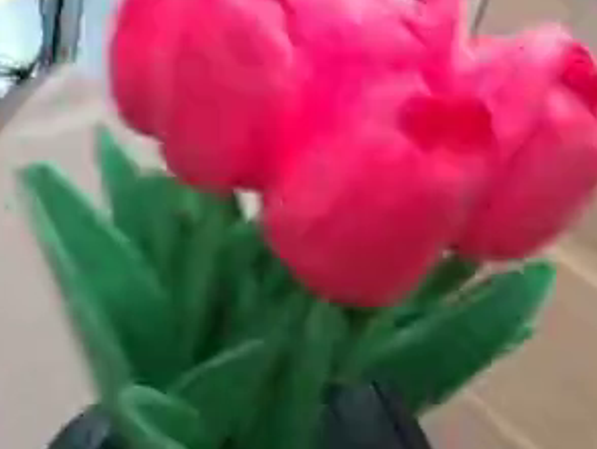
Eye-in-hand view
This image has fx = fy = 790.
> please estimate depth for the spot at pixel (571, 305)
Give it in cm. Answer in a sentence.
The z-distance from the camera to the spot at pixel (571, 305) is 54.9 centimeters.
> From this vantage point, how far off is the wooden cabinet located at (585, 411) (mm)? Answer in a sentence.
Relative to the camera, the wooden cabinet located at (585, 411) sits at a depth of 552 millimeters.
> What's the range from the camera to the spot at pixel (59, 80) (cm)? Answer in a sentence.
The range from the camera to the spot at pixel (59, 80) is 99.6 centimeters.
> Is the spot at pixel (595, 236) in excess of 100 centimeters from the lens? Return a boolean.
false
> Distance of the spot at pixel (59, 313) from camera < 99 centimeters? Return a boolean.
true
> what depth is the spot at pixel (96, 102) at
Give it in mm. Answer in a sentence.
The spot at pixel (96, 102) appears at a camera distance of 961 millimeters.
